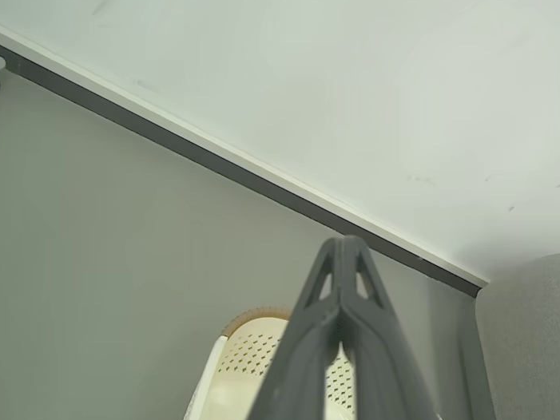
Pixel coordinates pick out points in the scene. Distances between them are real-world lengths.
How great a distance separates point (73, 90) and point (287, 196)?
0.409 metres

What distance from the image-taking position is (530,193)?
666 mm

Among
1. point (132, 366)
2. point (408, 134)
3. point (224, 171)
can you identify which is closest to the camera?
point (132, 366)

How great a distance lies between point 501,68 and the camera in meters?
0.545

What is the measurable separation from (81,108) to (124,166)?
5.40 inches

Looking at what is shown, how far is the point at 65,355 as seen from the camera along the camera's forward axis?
482mm

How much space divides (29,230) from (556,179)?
84.1 cm

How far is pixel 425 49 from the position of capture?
55.5 centimetres

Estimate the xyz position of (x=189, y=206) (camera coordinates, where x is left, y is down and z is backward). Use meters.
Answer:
(0.154, -0.006, -0.700)

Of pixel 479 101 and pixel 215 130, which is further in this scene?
pixel 215 130

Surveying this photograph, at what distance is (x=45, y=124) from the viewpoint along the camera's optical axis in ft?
2.224

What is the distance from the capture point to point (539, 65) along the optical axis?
530 mm

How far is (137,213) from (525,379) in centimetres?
65.8

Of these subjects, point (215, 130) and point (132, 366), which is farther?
point (215, 130)

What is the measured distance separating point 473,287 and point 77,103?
880 millimetres

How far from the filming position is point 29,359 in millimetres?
466

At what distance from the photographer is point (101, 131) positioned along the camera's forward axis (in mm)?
720

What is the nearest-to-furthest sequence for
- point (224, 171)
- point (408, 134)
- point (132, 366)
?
1. point (132, 366)
2. point (408, 134)
3. point (224, 171)

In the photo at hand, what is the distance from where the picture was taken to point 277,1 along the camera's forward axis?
56.3 cm

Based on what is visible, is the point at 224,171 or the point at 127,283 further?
the point at 224,171

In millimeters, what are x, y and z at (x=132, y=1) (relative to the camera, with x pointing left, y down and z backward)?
(213, -304, -608)

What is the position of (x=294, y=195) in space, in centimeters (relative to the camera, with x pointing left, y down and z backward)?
(-2.9, -3.0, -76.3)

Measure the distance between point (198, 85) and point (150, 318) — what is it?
14.85 inches
